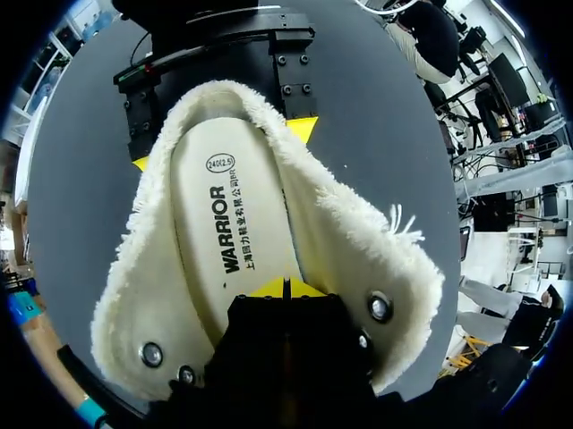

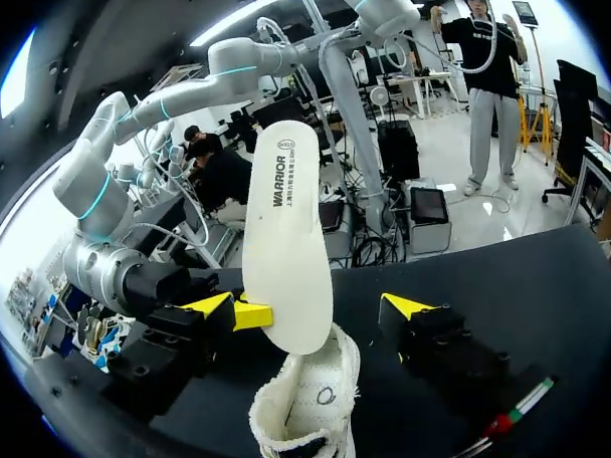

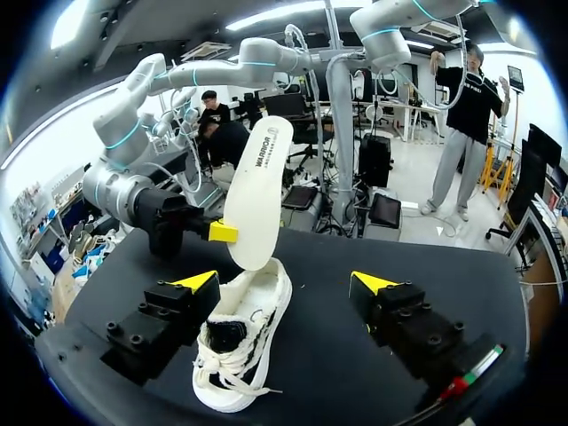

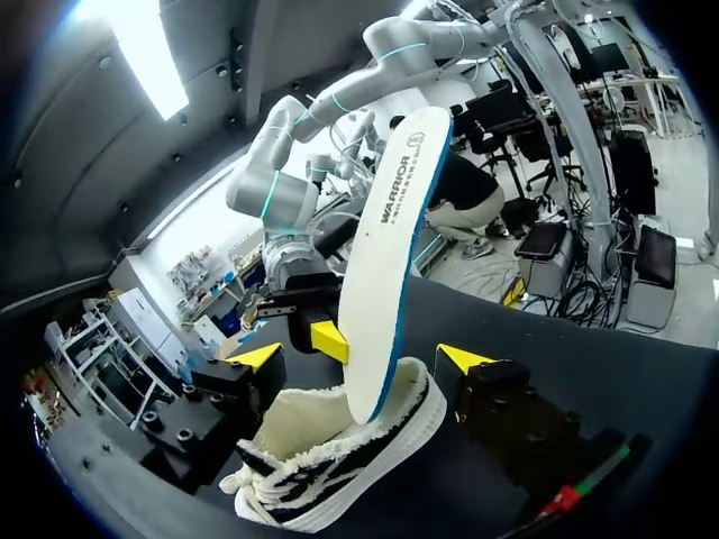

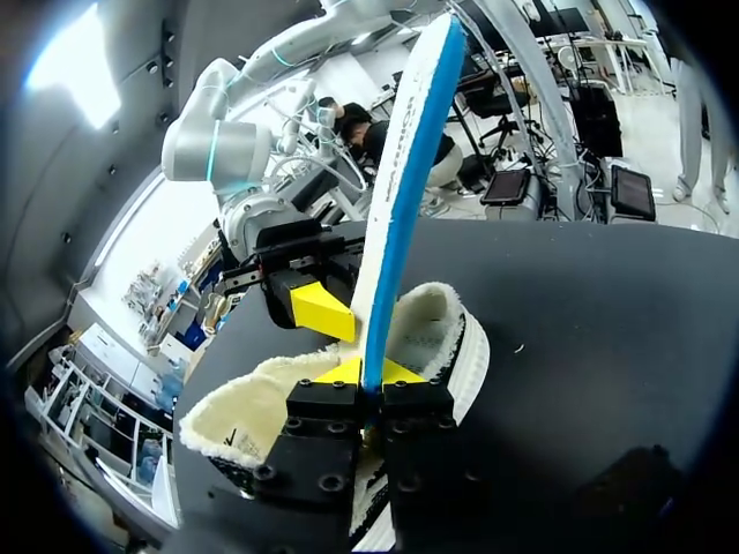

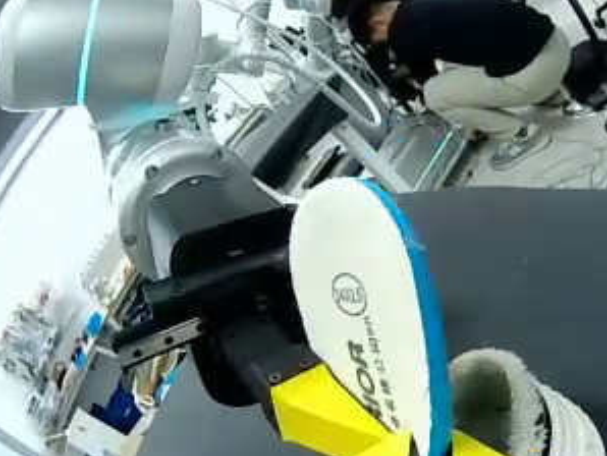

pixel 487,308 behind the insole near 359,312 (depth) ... 10.0 cm
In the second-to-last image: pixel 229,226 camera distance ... 24.9 cm
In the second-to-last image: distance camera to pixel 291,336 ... 31.9 cm
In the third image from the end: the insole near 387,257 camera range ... 14.7 cm
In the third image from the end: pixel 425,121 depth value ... 14.3 cm
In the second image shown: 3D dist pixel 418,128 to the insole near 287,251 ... 347.7 cm
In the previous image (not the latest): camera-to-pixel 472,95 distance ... 157.8 cm
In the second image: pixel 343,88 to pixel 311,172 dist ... 75.7 cm
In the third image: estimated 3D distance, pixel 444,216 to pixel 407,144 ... 223.7 cm
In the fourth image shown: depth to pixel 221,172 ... 402.8 cm
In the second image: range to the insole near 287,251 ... 19.5 cm
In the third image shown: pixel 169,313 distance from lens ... 5.7 cm
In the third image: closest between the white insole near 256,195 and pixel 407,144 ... the white insole near 256,195
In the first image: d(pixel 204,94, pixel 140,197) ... 6.7 cm
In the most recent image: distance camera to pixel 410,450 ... 9.0 cm
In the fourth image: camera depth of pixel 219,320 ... 380.8 cm
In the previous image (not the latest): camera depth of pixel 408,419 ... 7.2 cm
